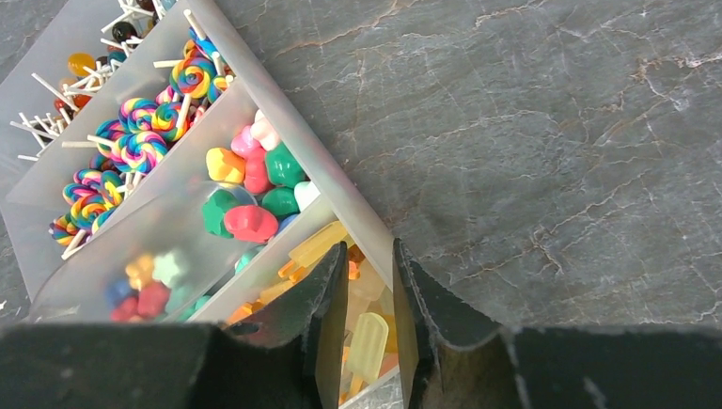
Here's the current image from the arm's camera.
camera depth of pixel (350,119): 0.230 m
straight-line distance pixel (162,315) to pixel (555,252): 0.214 m
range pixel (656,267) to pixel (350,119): 0.163 m
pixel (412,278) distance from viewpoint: 0.104 m
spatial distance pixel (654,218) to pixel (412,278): 0.127 m
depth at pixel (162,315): 0.237 m
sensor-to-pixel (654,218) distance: 0.166 m
